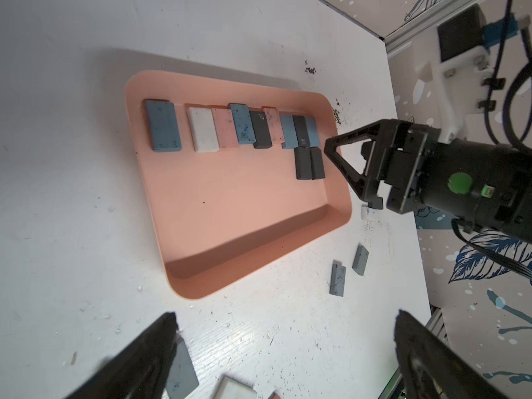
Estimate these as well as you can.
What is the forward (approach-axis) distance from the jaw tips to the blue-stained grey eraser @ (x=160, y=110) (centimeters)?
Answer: 16.5
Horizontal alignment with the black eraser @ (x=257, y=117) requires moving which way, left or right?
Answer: left
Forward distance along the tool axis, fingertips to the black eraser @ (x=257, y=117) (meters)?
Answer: 0.238
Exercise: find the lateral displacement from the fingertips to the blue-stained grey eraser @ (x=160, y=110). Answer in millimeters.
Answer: 119 to the left
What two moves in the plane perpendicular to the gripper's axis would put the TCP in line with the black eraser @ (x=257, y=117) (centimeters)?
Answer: 3.4 to the left and 4.2 up
